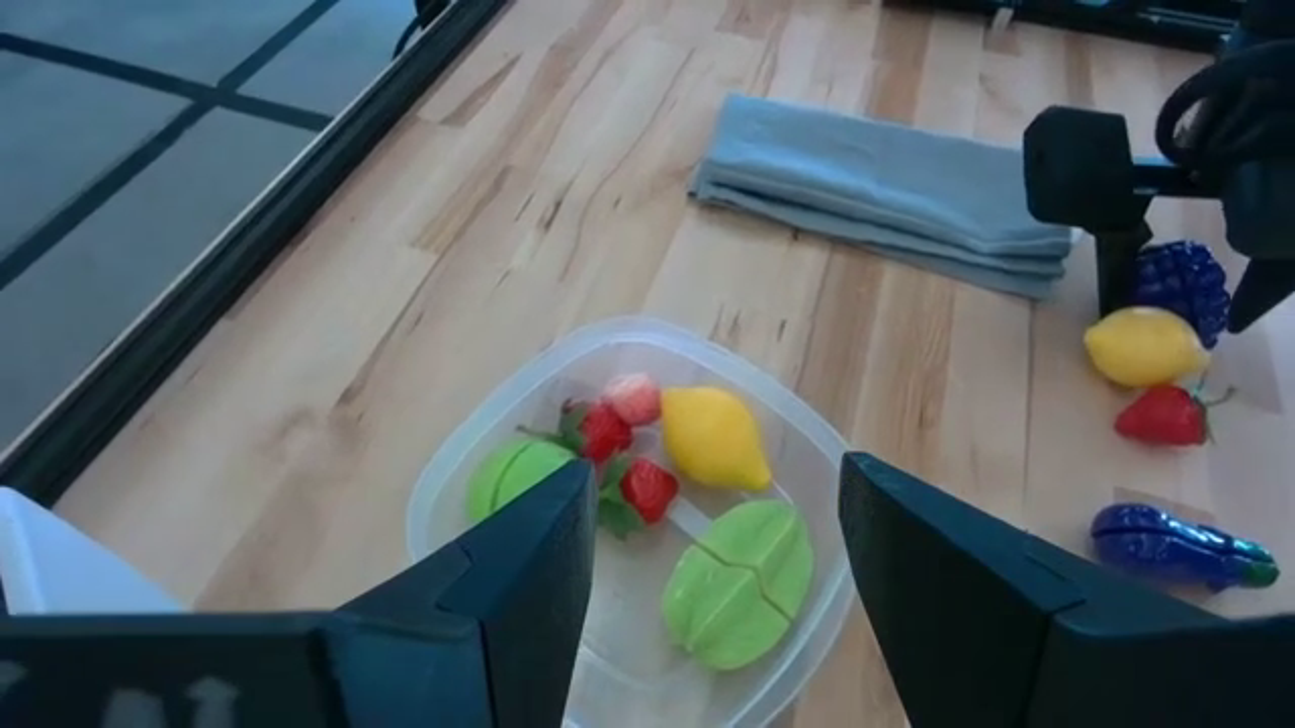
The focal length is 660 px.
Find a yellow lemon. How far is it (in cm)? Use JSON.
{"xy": [709, 421], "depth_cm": 29.4}
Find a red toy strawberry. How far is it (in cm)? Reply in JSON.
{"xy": [1162, 421], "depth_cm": 32.5}
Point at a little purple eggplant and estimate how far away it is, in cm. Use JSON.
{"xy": [1158, 547], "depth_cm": 28.2}
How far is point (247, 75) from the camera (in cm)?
203.3
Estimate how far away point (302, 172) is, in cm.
42.6
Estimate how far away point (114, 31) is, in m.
2.159
